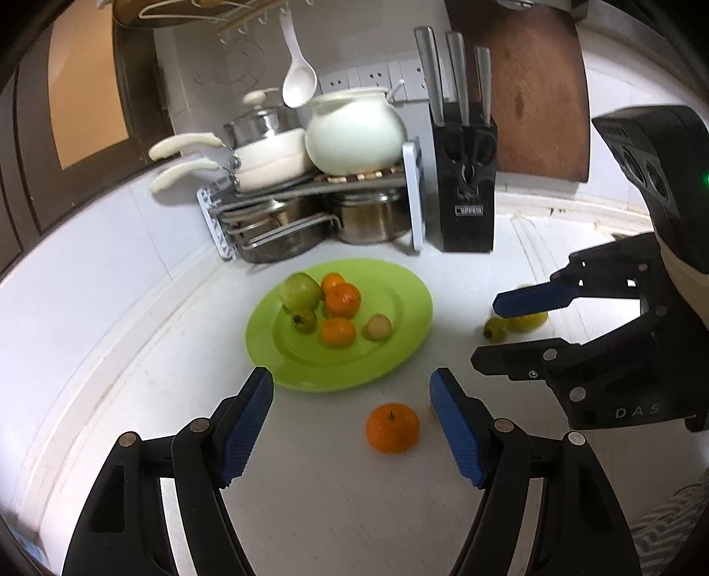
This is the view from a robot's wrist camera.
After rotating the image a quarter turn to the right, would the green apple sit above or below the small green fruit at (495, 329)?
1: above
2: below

1

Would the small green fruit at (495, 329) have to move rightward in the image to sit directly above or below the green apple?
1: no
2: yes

1

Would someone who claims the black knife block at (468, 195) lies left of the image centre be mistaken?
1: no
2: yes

2

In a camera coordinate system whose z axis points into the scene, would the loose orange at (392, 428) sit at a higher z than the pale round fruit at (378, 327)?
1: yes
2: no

2

